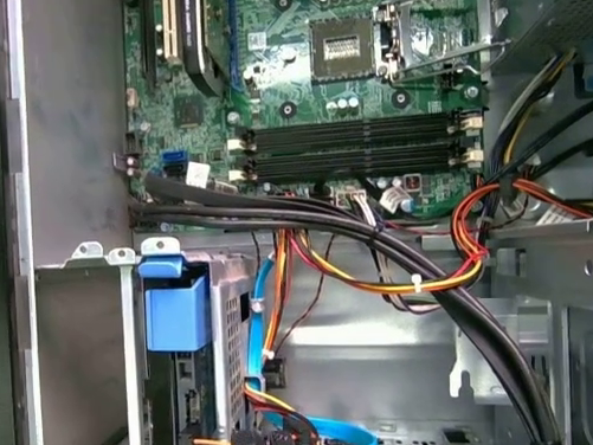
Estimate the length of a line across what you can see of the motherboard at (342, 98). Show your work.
Real size ≈ 24.4 cm
Opposite edges: (127, 98), (484, 98)
Apparent size = 484 - 127 = 357 px
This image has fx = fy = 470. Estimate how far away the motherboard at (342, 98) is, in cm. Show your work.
Depth = focal length × real size / apparent size = 470 × 24.4 / 357 = 32.1 cm
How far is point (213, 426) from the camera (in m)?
0.206
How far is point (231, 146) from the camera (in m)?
0.313
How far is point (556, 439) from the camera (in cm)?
18.6
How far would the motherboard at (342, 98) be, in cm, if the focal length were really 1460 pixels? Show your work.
Depth = focal length × real size / apparent size = 1460 × 24.4 / 357 = 99.8 cm
